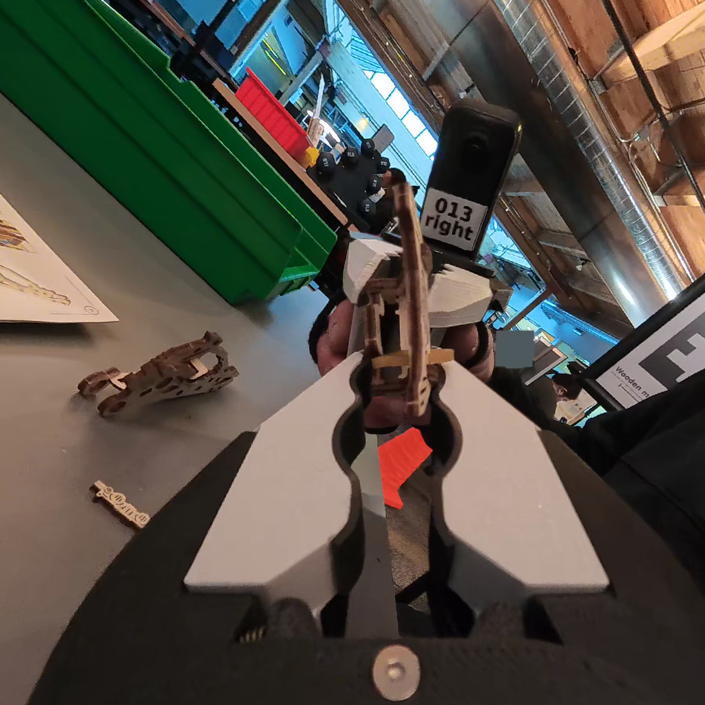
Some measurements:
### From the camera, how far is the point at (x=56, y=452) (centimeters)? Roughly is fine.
That's 17 cm.

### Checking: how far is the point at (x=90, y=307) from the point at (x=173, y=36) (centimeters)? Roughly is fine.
~432 cm

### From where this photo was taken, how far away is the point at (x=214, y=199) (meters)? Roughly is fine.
About 0.38 m.

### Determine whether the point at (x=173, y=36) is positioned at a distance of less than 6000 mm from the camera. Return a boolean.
true

